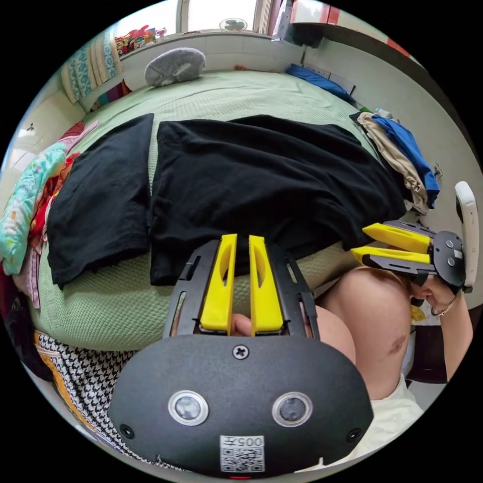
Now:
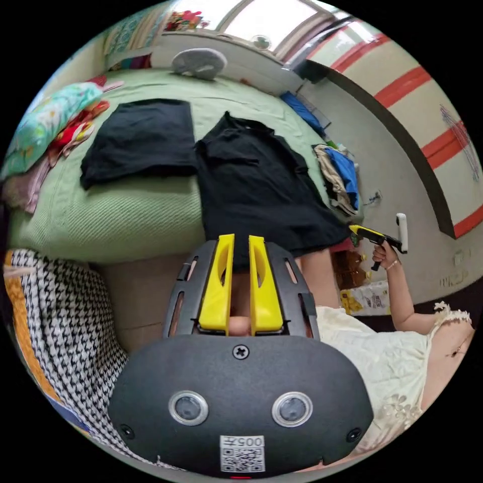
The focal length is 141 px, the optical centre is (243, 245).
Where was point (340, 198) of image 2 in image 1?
[418, 199]
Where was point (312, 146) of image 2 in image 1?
[352, 117]
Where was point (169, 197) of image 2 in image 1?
[128, 297]
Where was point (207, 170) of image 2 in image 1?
[171, 230]
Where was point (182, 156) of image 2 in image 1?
[118, 227]
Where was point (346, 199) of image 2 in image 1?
[424, 199]
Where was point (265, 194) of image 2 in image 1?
[299, 242]
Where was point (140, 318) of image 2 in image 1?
hidden
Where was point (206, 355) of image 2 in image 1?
on the gripper
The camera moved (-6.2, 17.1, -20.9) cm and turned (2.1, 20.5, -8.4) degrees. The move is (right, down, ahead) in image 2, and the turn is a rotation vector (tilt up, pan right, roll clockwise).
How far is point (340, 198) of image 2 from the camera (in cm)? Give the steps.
Same point in image 1: (418, 199)
Lens distortion: too large to triangulate
Depth ≈ 54.9 cm
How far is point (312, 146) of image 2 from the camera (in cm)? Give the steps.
Same point in image 1: (352, 117)
Lens distortion: too large to triangulate
Depth ≈ 69.2 cm
